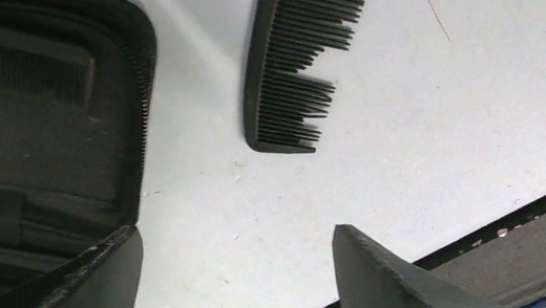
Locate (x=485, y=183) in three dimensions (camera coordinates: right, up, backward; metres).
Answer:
(0.094, -0.014, -0.207)

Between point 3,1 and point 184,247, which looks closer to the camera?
point 3,1

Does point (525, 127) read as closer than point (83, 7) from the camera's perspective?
No

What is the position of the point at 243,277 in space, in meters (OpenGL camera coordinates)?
(-0.016, -0.064, -0.231)

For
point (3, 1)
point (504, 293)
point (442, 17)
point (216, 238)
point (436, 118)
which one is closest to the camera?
point (3, 1)

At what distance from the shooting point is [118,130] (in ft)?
0.575

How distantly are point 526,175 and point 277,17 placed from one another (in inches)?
5.15

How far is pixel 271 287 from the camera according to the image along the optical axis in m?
0.236

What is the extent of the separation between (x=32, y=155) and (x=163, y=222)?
6.5 centimetres

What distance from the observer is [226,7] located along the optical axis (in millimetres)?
162

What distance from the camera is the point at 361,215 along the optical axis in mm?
213

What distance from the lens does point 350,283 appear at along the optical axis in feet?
0.413

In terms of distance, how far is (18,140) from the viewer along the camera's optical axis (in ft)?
0.575

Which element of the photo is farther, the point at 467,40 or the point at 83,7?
the point at 467,40

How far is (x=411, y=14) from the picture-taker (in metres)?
0.166

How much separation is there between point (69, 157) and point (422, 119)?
14.5cm

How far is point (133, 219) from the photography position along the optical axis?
0.199 metres

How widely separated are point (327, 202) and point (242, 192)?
39 millimetres

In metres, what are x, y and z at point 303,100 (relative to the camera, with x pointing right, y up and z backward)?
(0.012, 0.021, -0.181)

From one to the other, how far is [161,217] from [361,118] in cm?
10.1

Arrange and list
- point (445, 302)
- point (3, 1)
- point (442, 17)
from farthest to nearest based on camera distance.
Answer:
point (442, 17)
point (3, 1)
point (445, 302)

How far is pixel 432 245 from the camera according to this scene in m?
0.225

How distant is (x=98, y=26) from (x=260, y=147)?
0.078m
